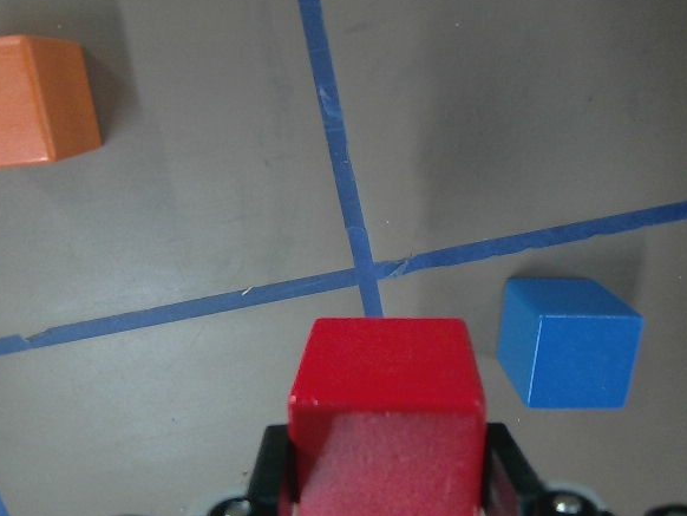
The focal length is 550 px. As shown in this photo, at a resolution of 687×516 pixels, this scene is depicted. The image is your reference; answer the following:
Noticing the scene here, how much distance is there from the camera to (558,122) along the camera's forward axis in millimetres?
266

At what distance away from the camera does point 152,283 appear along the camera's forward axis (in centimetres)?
29.0

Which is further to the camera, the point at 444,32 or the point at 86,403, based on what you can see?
the point at 86,403

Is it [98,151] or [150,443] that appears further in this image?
[150,443]

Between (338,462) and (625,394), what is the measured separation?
0.593 feet

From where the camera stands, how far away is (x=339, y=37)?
253 millimetres

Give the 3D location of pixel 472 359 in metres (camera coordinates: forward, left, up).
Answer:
(0.151, -0.036, -0.028)

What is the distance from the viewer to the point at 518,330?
0.271m

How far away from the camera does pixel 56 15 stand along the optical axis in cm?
24.8

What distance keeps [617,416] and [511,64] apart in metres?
0.211

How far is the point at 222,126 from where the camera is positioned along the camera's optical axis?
0.868 feet

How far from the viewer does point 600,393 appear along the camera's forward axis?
0.257 meters

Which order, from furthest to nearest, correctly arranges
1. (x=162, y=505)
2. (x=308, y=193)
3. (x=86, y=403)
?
(x=162, y=505) > (x=86, y=403) > (x=308, y=193)

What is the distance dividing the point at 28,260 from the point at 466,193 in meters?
0.229

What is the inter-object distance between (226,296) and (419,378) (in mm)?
173

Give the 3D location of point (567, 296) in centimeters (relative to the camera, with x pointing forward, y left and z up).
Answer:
(26.7, -11.0, -1.9)

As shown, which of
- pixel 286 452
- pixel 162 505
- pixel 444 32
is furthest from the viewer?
pixel 162 505

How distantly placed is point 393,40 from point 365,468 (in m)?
0.194

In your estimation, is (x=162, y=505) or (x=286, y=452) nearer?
(x=286, y=452)

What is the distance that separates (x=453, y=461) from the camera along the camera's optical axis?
0.441ft

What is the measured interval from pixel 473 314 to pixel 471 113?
0.107 meters

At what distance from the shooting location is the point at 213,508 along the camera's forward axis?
11.2 cm

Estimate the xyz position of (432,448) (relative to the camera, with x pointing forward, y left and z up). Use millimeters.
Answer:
(134, -22, -46)
